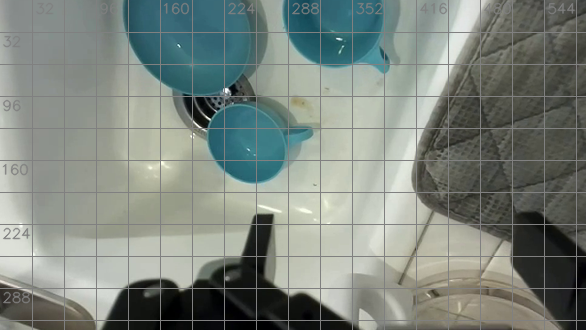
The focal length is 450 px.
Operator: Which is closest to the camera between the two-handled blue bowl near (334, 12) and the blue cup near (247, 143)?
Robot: the two-handled blue bowl
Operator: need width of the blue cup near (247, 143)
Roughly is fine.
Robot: 10 centimetres
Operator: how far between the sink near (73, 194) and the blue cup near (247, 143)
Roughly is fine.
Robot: 21 centimetres
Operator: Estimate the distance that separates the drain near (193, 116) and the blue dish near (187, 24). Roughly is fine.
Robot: 12 centimetres
